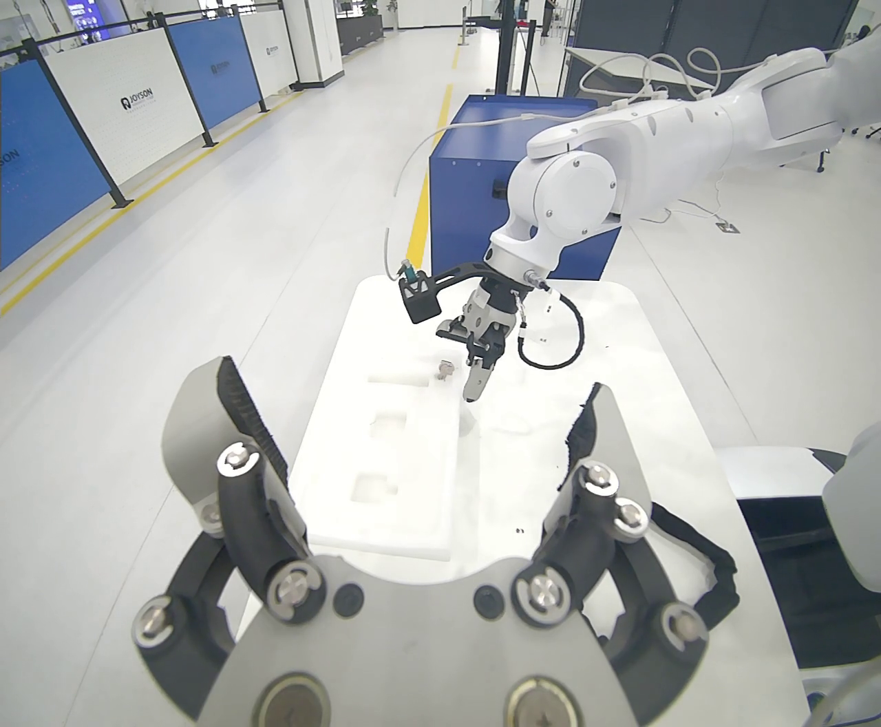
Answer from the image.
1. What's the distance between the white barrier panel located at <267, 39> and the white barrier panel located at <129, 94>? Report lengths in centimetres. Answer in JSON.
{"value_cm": 277.0}
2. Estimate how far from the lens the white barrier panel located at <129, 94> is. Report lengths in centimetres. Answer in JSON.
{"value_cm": 246.1}
